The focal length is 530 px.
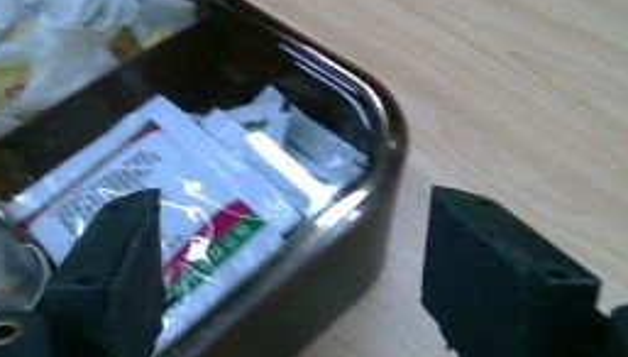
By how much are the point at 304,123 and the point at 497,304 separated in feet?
0.488

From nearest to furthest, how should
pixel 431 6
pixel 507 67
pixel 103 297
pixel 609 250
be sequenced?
pixel 103 297, pixel 609 250, pixel 507 67, pixel 431 6

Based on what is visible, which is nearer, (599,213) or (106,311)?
(106,311)

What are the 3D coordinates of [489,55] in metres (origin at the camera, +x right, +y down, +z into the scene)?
(0.092, -0.065, 0.295)

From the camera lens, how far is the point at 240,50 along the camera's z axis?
0.802 ft

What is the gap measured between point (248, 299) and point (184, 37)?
0.451 feet

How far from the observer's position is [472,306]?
86mm

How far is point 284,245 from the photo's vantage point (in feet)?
0.503

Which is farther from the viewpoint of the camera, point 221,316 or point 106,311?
point 221,316

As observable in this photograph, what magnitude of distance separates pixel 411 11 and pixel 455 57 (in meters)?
0.046

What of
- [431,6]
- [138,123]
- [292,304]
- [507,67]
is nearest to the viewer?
[292,304]

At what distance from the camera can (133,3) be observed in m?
0.248

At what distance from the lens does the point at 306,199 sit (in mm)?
166

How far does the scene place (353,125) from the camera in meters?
0.201

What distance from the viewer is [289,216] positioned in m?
0.164

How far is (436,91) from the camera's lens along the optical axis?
27.9 cm

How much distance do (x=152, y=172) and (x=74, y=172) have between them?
3.0cm

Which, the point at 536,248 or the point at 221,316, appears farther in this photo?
the point at 221,316

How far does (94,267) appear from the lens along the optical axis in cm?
7.2

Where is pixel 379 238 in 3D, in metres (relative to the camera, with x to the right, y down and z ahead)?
(0.022, 0.021, 0.187)

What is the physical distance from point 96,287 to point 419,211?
0.604ft

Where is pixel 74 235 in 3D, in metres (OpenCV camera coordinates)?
(-0.078, 0.019, 0.164)

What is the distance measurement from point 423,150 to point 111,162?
0.473 ft
